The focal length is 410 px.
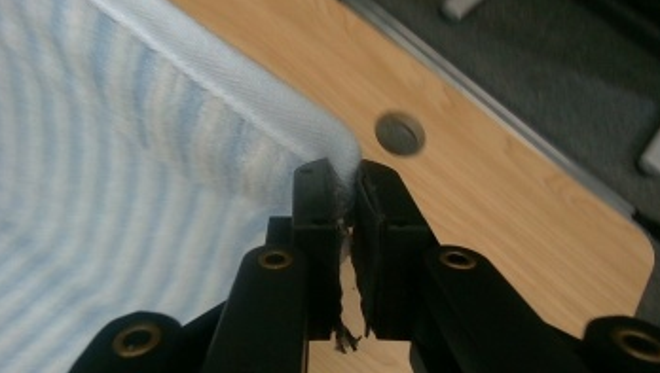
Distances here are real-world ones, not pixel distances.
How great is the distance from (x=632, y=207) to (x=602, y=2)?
85.1 centimetres

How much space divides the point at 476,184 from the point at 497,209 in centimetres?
2.8

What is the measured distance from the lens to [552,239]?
38.6 centimetres

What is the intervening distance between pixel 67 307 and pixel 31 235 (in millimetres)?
59

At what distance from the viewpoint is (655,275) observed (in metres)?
1.164

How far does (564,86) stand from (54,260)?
152.3cm

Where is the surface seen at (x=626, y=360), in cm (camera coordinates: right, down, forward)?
(3.8, 2.3, 5.7)

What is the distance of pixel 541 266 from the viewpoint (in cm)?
37.3

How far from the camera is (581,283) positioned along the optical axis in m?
0.376

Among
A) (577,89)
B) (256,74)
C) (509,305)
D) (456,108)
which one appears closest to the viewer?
(509,305)

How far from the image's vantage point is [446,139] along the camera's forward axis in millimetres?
403

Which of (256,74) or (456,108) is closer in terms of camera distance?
(256,74)

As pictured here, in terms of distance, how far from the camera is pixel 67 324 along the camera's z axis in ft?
0.863

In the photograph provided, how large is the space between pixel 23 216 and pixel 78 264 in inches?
2.06

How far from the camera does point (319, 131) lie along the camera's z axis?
0.384 feet

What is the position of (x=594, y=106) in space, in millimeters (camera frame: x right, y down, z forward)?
(856, -260, 1390)

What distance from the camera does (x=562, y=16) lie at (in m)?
1.532

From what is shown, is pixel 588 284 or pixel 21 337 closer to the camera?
pixel 21 337

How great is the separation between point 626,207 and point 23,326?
4.740 ft

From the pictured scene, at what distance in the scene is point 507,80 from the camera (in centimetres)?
134.9

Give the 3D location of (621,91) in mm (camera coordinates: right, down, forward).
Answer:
(976, -320, 1445)

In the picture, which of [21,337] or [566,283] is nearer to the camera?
[21,337]

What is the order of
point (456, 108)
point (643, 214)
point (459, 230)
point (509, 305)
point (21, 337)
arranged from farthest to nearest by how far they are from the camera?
point (643, 214)
point (456, 108)
point (459, 230)
point (21, 337)
point (509, 305)
